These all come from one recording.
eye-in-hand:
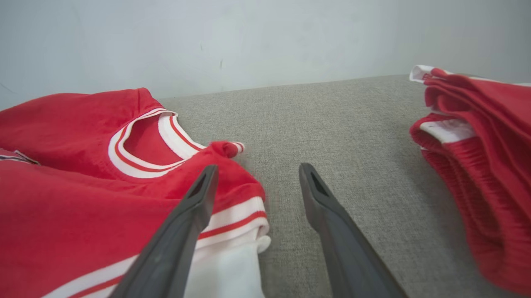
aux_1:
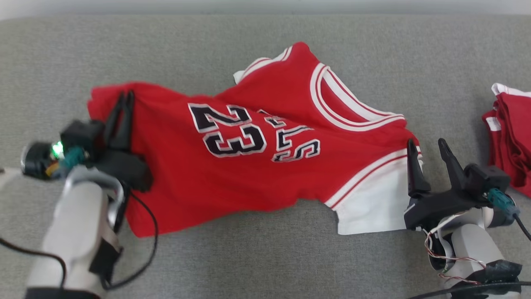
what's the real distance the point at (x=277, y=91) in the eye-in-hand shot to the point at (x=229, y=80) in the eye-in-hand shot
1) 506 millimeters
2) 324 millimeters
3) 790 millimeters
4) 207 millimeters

4

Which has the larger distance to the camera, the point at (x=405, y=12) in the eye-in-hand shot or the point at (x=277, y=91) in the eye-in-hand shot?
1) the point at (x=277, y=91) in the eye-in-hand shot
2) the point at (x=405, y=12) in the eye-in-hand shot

2

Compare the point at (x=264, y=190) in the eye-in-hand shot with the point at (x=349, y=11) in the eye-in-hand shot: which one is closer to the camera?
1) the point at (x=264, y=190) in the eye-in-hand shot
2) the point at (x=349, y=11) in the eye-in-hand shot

1

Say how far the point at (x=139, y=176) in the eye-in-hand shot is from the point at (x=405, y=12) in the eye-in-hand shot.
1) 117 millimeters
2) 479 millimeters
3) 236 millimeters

2

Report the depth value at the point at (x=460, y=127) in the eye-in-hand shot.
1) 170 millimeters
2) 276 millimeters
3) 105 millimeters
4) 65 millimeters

3

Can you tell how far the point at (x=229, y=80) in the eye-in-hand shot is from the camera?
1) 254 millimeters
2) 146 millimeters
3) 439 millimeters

3

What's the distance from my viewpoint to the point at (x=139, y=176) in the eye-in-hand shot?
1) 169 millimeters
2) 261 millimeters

1

